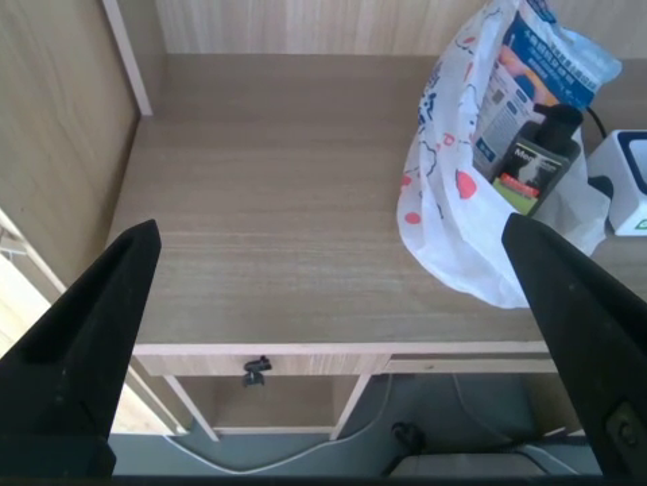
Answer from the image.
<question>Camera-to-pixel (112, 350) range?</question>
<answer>9.2 cm.</answer>
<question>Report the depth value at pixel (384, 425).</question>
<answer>101.1 cm.</answer>
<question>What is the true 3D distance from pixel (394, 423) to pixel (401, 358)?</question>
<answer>59.6 cm.</answer>
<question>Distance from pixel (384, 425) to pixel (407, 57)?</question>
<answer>76.7 cm.</answer>
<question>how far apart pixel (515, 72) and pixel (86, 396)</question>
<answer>52.7 cm.</answer>
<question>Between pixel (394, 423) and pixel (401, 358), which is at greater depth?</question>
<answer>Pixel (394, 423).</answer>
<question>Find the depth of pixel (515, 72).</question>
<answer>49.5 cm.</answer>
